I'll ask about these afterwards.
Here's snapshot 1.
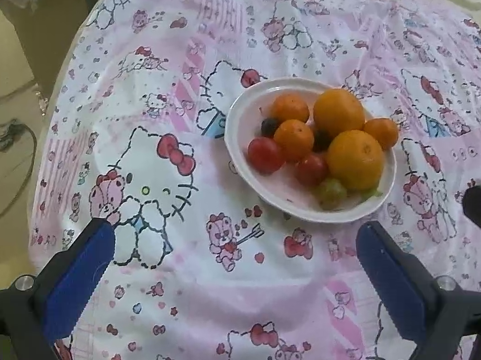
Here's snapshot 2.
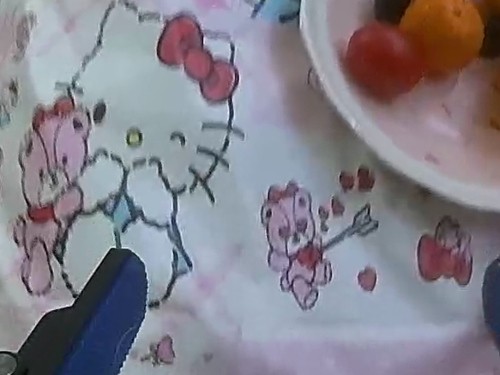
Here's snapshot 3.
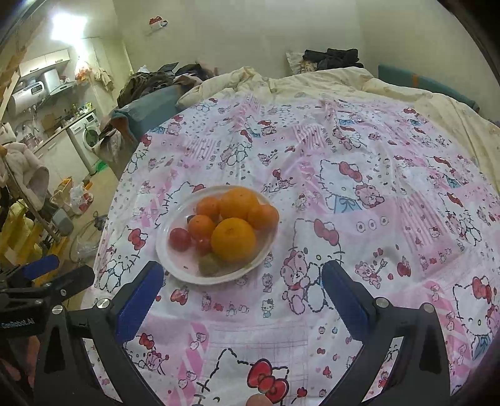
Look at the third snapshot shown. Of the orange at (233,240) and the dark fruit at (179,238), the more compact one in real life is the dark fruit.
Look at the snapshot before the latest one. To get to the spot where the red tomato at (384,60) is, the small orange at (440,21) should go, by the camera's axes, 3 centimetres to the left, 2 centimetres down and 1 centimetre back.
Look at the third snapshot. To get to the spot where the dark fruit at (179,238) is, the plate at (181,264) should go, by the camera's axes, 1 centimetre to the left, 4 centimetres up and 2 centimetres forward.
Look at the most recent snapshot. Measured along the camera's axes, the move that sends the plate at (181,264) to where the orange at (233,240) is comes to 8 centimetres to the right, 4 centimetres up and 3 centimetres back.
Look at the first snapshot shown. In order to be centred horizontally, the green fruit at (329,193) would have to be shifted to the left.
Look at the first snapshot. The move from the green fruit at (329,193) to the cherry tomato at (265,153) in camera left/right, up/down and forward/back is 6 centimetres to the left, 4 centimetres up and 2 centimetres forward.
